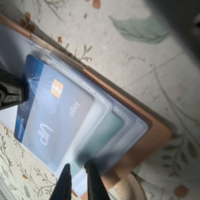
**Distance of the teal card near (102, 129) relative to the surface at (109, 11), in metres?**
Measured point to point, the surface at (109, 11) and the teal card near (102, 129) are 0.061m apart.

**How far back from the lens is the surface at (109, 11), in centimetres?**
The surface at (109, 11) sits 6.4cm from the camera.

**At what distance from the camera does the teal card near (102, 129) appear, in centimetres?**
Measured from the camera, the teal card near (102, 129) is 8.1cm away.

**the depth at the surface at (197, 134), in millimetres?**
The camera is separated from the surface at (197, 134) by 69mm.

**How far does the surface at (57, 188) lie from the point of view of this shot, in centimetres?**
The surface at (57, 188) is at a depth of 6.7cm.

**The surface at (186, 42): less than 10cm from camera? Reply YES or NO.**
YES.

